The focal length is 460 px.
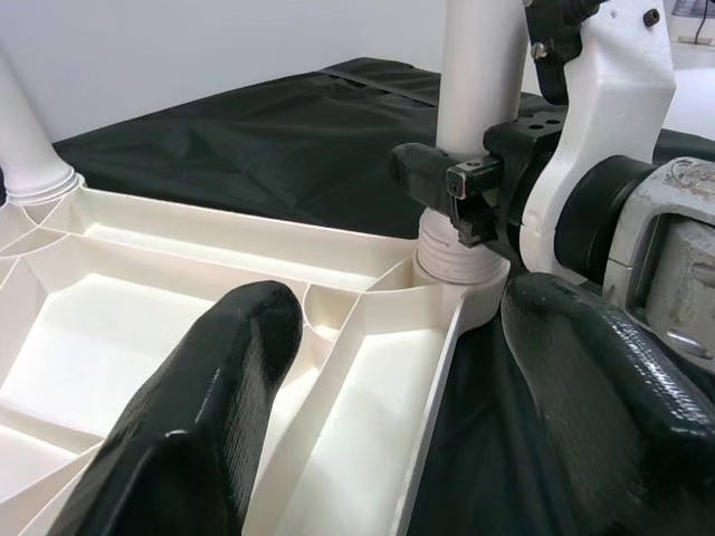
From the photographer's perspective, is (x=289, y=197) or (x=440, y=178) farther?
(x=289, y=197)

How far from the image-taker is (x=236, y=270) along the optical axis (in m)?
0.27

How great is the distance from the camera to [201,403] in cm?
5.9

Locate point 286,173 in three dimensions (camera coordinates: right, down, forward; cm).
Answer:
(-6.6, -8.2, 40.2)

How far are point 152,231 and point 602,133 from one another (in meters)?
0.29

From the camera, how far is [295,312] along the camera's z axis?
9.7 cm

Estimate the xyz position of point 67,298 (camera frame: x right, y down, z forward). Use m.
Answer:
(-0.187, 0.020, 0.293)

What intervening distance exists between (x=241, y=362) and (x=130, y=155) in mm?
421

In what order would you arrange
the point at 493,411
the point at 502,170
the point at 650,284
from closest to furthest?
1. the point at 650,284
2. the point at 502,170
3. the point at 493,411

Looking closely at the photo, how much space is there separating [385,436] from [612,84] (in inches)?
6.20

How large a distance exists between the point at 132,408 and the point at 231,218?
0.844ft

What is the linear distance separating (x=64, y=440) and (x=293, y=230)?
0.535 feet

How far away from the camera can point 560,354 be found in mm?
77

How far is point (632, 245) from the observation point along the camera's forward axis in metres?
0.13

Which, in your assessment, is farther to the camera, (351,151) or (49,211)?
(351,151)

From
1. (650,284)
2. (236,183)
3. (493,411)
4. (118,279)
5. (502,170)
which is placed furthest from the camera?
(236,183)

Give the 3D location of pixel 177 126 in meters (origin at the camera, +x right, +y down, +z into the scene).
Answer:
(-0.187, -0.142, 0.465)

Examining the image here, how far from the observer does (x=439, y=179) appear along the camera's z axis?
0.20 m

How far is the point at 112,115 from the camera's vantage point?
491 millimetres

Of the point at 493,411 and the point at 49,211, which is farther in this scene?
the point at 49,211

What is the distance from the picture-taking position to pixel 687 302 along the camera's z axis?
0.406 feet

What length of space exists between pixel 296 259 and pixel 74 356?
13.8 cm

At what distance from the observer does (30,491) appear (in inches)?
6.15
